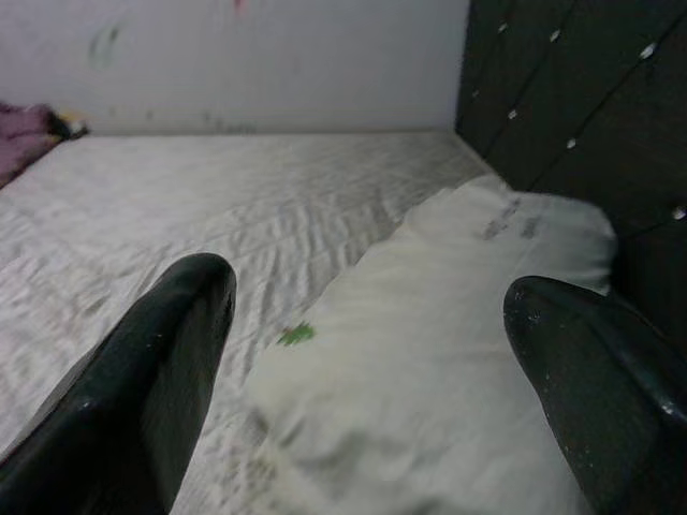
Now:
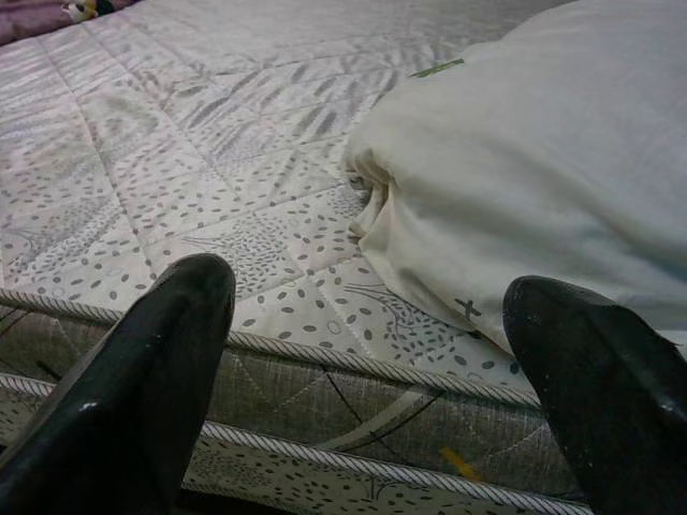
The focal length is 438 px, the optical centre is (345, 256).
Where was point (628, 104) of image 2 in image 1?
[424, 397]
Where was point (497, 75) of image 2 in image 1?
[345, 362]
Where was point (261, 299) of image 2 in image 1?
out of view
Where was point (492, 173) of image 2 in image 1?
[349, 451]
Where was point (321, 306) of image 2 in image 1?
out of view
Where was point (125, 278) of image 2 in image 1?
out of view
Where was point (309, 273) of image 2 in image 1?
out of view
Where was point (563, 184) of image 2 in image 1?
[392, 465]
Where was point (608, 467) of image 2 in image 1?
on the gripper
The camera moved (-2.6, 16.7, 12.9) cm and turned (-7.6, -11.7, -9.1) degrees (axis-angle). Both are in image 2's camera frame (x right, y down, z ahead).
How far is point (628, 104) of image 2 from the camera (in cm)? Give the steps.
In image 1: (424, 397)
Lens distortion: small
Without the rotation = (424, 397) rotated by (7.6, 11.7, 9.1) degrees = (496, 359)
Disparity in y = 359 - 104 = 255 px
Pixels from centre = 359 - 256 = 103 px
Depth = (focal length * move down - pixels from centre * move ahead) / disparity = (438 * 16.7 - 103 * 12.9) / 255 = (7314.6 - 1328.7) / 255 = 5985.9 / 255 = 23.5 cm
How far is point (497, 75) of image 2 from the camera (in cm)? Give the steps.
In image 1: (345, 362)
Lens distortion: small
Without the rotation = (345, 362) rotated by (7.6, 11.7, 9.1) degrees = (422, 309)
Disparity in y = 309 - 75 = 234 px
Pixels from centre = 309 - 256 = 53 px
Depth = (focal length * move down - pixels from centre * move ahead) / disparity = (438 * 16.7 - 53 * 12.9) / 234 = (7314.6 - 683.7) / 234 = 6630.9 / 234 = 28.3 cm
